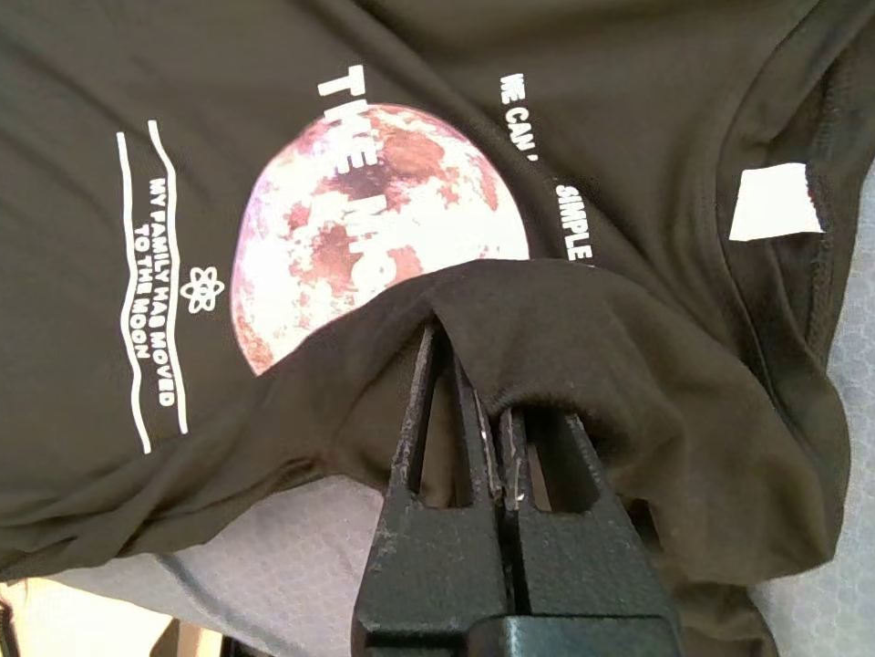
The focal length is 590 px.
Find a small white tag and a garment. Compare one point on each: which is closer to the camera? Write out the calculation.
Small white tag: at (776, 213), depth ≈ 19.7 cm
Garment: at (164, 234), depth ≈ 28.6 cm
Comparison: 19.7 < 28.6
Answer: small white tag
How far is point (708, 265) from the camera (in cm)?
20.3
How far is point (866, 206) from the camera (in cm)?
19.6
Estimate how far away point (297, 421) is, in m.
0.194
